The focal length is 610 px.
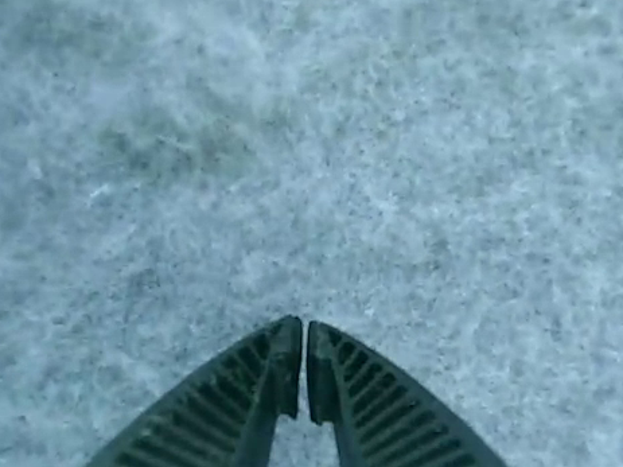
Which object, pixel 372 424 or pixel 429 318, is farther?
pixel 429 318

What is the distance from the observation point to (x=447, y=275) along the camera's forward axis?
0.135 m

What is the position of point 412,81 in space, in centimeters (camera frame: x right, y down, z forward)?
(2.4, -3.6, 14.1)

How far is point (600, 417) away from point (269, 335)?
0.073 meters

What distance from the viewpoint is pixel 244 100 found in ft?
0.472

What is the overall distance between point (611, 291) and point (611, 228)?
0.55 inches

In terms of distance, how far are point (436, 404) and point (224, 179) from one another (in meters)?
0.072

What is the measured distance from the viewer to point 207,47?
0.480 ft

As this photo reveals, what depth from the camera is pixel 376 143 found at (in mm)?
140

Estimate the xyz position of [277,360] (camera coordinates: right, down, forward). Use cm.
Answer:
(-0.6, 2.3, 11.2)

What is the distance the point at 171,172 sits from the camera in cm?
14.4

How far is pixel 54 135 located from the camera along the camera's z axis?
147 millimetres

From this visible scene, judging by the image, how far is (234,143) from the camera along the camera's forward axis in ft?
0.469

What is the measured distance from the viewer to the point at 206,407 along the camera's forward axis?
100mm

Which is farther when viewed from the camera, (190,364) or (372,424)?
(190,364)

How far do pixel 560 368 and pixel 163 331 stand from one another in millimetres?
88

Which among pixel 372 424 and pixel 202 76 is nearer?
pixel 372 424

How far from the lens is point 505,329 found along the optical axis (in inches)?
5.20

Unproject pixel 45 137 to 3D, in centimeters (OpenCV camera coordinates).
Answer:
(-6.3, -2.3, 14.8)

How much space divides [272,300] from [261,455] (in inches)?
1.67

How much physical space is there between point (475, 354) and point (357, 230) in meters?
0.038
